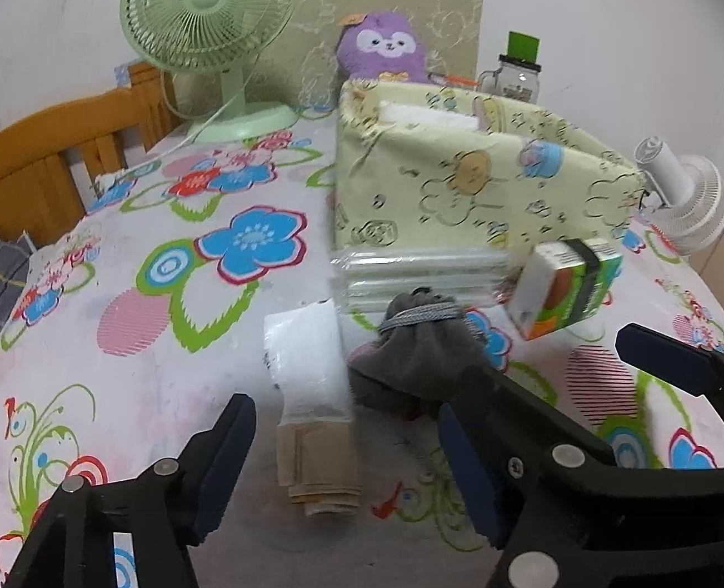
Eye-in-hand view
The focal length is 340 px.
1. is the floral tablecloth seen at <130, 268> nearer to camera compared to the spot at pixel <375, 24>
Yes
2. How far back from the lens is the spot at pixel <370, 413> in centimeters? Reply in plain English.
The depth is 15.0 centimetres.
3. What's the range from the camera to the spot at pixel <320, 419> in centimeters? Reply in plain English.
Somewhere near 13.0 centimetres.
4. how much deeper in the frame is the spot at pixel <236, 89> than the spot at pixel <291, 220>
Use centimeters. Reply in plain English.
Close to 15.7 centimetres.
